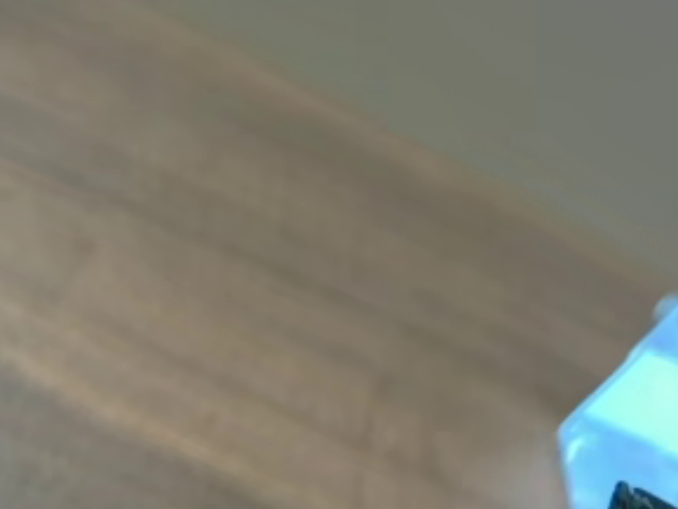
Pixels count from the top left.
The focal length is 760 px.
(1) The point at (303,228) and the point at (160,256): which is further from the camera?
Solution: the point at (303,228)
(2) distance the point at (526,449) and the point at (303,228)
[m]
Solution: 0.180 m
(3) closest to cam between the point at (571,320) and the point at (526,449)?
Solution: the point at (526,449)
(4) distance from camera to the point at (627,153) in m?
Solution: 0.633 m
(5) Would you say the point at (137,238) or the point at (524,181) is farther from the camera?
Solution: the point at (524,181)
